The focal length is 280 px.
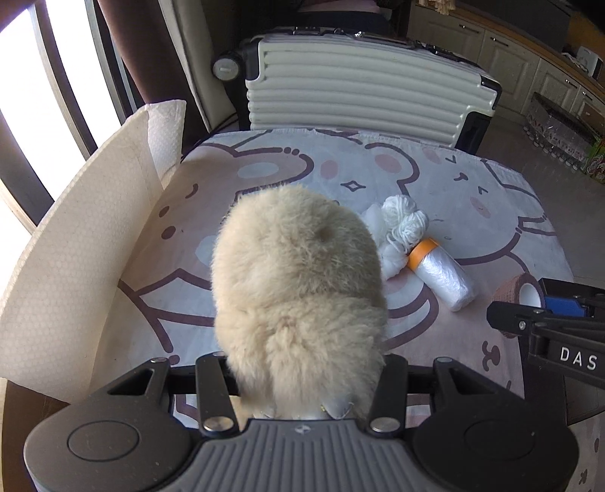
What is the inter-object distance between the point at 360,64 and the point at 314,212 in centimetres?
42.9

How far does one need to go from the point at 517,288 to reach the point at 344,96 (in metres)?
0.432

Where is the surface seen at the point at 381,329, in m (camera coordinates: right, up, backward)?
(0.028, -0.019, -0.096)

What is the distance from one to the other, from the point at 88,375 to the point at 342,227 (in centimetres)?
35.2

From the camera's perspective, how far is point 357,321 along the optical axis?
0.306 ft

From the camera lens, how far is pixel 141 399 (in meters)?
0.064

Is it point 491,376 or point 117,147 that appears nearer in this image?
point 491,376

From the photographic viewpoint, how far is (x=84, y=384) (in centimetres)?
25.6

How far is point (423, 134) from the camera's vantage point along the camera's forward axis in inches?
18.48

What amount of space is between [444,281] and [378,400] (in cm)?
25.4

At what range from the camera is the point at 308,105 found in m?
0.447

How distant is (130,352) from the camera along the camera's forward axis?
28.2 cm

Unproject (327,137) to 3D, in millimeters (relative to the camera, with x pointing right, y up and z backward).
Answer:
(47, 249, -464)

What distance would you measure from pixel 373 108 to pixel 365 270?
18.28 inches

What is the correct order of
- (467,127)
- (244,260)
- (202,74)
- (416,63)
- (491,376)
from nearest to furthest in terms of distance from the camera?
1. (244,260)
2. (491,376)
3. (416,63)
4. (202,74)
5. (467,127)

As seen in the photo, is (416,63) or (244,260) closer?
(244,260)

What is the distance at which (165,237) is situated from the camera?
0.368 meters

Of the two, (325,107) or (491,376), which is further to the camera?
(325,107)

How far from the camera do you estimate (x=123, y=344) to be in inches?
11.33

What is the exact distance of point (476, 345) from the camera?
275mm

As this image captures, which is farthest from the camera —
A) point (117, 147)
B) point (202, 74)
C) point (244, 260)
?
point (202, 74)

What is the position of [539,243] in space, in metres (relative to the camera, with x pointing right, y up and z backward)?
(0.414, 0.058, -0.359)

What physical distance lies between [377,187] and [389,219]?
0.128 meters
